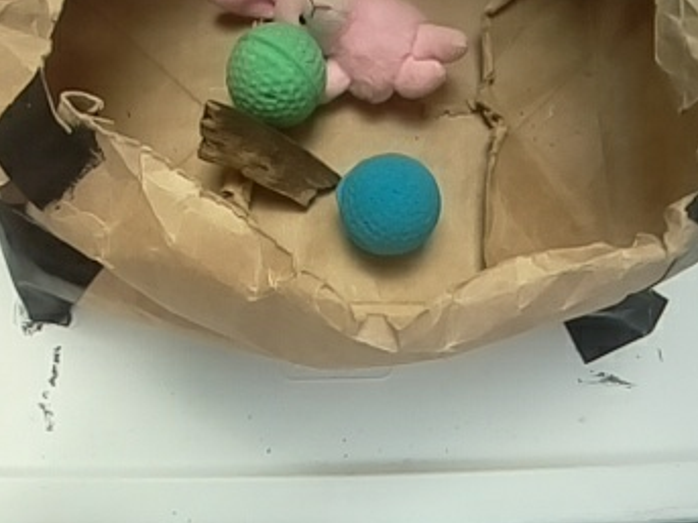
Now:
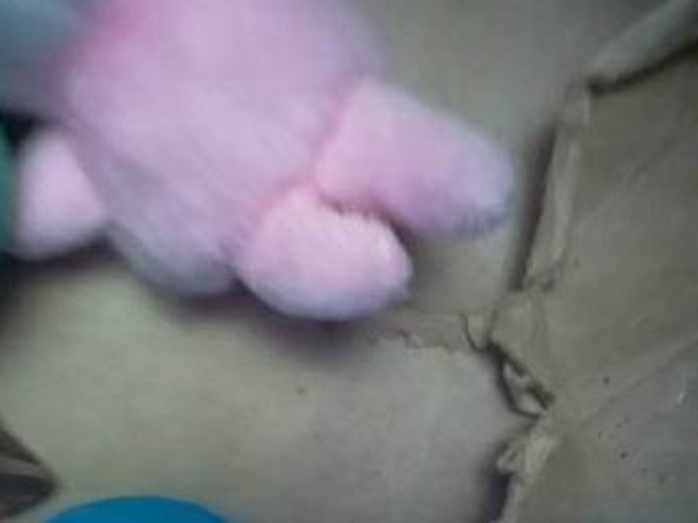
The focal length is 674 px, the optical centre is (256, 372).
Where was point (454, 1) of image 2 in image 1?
[440, 0]
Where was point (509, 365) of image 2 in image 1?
[485, 110]
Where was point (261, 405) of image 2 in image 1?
[403, 144]
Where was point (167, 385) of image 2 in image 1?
[370, 143]
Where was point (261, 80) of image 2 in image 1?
[395, 28]
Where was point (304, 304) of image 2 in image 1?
[417, 88]
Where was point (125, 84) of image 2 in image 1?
[358, 36]
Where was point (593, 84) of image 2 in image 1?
[488, 13]
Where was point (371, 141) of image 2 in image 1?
[428, 38]
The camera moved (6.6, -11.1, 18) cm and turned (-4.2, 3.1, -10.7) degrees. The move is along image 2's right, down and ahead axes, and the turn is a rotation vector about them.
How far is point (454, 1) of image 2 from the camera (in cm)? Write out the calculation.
Match in image 1: (440, 0)
Lens distortion: too large to triangulate
Depth by eye ≈ 9.8 cm
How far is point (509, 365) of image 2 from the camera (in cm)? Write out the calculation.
Match in image 1: (485, 110)
Lens distortion: small
Corrected for the turn = (485, 110) rotated by (4.2, -3.1, 10.7) degrees = (501, 102)
Parallax in y = 102 − 365 = -263 px
Pixels from centre = 102 − 372 = -270 px
Depth = (focal length × move down − pixels from centre × move ahead) / parallax = (674 × (-11.1) − (-270) × 18) / (-263) = (-7481.4 − (-4860)) / (-263) = -2621.4 / (-263) = 10.0 cm
